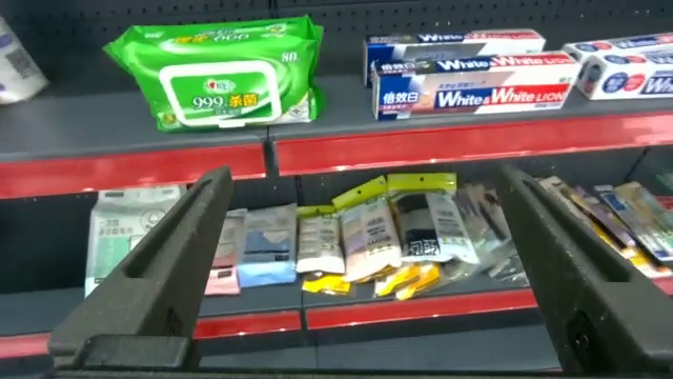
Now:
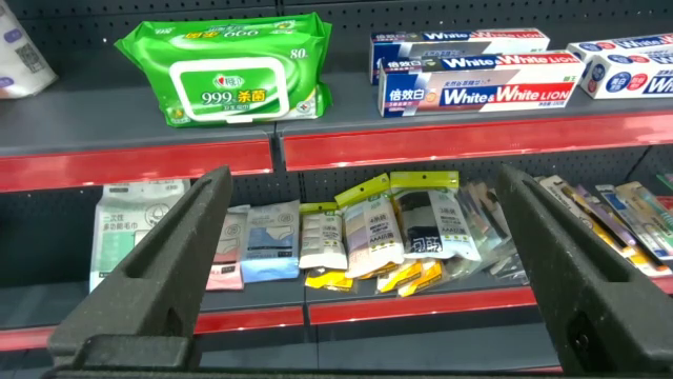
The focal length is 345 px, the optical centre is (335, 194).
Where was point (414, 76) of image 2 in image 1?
[408, 78]
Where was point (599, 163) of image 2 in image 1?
[598, 164]
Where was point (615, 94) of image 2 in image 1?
[612, 94]
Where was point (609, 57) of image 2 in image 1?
[605, 57]
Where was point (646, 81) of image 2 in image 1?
[643, 81]
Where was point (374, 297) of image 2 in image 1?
[373, 301]
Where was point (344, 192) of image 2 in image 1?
[341, 194]
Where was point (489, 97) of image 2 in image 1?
[484, 99]
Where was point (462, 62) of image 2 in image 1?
[456, 64]
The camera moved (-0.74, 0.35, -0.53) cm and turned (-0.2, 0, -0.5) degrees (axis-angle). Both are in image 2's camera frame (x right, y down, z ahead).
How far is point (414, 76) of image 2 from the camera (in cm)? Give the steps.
In image 1: (408, 78)
Lens distortion: small
With the camera's turn undone = (408, 78) rotated by (0.2, 0, 0.5) degrees = (409, 77)
Disparity in x = 409 - 414 = -5 px, too small to triangulate
Depth ≈ 37.7 cm
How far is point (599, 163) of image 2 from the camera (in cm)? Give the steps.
In image 1: (598, 164)
Lens distortion: small
With the camera's turn undone = (598, 164) rotated by (0.2, 0, 0.5) degrees = (598, 165)
Disparity in y = 165 - 163 = 2 px, too small to triangulate
Depth ≈ 87.4 cm
